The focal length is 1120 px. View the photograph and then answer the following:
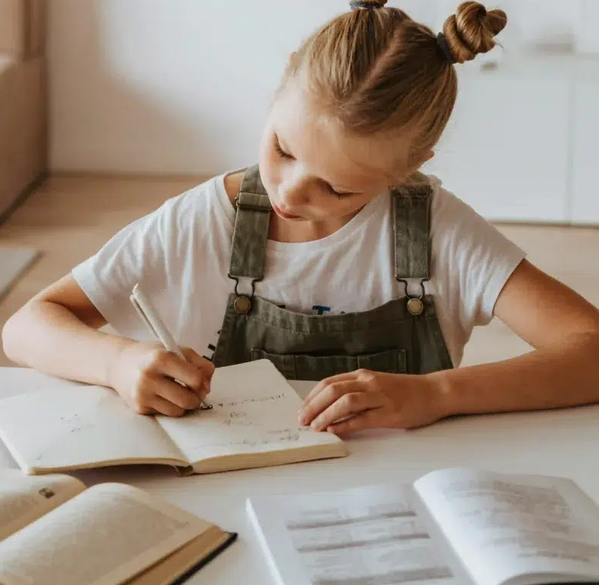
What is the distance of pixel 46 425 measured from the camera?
1.04 m

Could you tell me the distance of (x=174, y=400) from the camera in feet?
3.50

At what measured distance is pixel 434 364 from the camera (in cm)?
137

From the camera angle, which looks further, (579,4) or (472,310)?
(579,4)

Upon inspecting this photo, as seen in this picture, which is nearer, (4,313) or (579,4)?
(4,313)

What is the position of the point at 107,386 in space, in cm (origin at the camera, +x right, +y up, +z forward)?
(-20, -10, 115)

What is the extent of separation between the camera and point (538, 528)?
862 millimetres

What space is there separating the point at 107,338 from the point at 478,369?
392 millimetres

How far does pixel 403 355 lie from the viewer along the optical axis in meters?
1.37

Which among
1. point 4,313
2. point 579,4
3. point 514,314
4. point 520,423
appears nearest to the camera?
point 520,423

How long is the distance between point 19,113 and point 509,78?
5.22 ft

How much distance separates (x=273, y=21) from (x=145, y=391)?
297cm

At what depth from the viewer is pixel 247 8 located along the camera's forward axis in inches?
152

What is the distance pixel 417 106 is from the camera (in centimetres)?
118

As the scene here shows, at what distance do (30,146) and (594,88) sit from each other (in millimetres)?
1879

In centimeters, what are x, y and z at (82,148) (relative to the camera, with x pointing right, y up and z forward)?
(-79, 52, 405)

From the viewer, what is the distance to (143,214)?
11.9ft

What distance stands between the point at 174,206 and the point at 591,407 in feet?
1.80

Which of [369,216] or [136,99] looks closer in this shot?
[369,216]

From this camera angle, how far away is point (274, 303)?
4.51 feet

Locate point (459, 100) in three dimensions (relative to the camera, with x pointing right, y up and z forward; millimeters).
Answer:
(511, 612, 3563)

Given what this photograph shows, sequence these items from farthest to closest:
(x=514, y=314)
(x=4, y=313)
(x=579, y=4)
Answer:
(x=579, y=4), (x=4, y=313), (x=514, y=314)

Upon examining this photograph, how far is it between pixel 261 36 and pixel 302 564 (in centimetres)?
324
